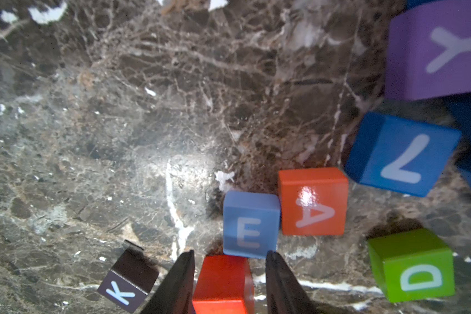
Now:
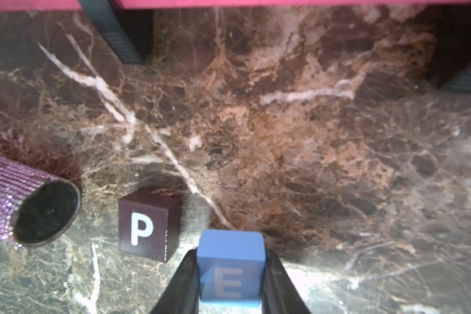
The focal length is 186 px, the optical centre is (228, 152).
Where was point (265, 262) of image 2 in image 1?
moved
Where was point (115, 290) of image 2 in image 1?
out of view
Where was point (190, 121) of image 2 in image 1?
out of view
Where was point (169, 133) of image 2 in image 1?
out of view
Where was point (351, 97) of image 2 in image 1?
out of view
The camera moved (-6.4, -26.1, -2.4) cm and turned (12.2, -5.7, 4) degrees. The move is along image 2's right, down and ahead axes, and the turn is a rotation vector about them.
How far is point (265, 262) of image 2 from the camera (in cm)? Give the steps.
Match in image 1: it moved, so can't triangulate
Depth by eye ~ 8.0 cm
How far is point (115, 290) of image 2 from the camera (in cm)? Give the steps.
Match in image 1: out of view, so can't triangulate
Depth by eye ~ 13.0 cm
